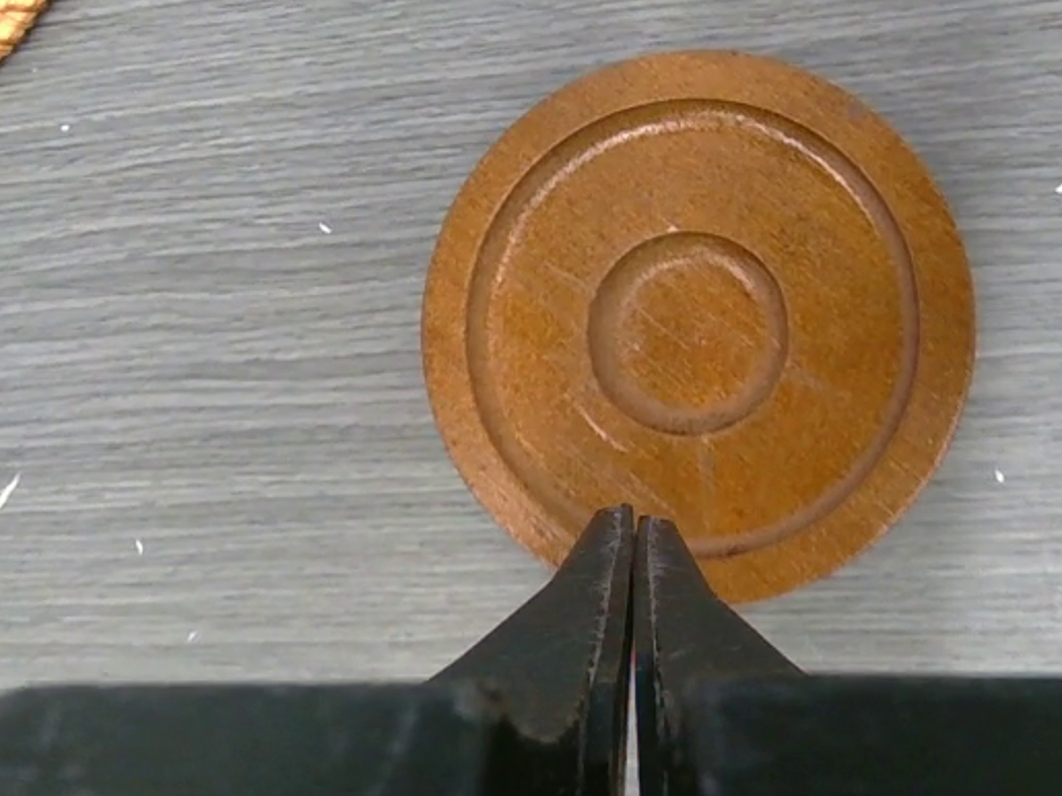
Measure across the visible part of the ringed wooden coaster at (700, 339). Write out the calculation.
Actual size ≈ 10.8 cm
Edge pixels: (434, 260), (968, 378)
Size in pixels = √((968 - 434)² + (378 - 260)²) = 547 px
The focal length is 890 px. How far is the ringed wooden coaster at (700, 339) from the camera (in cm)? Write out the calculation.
Distance = focal length × actual size / size in pixels = 890 × 10.8 / 547 = 17.6 cm
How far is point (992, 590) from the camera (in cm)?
18.0
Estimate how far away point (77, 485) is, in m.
0.21
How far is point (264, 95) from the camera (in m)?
0.20
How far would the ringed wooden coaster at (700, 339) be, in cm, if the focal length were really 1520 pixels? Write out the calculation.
Distance = focal length × actual size / size in pixels = 1520 × 10.8 / 547 = 30.0 cm
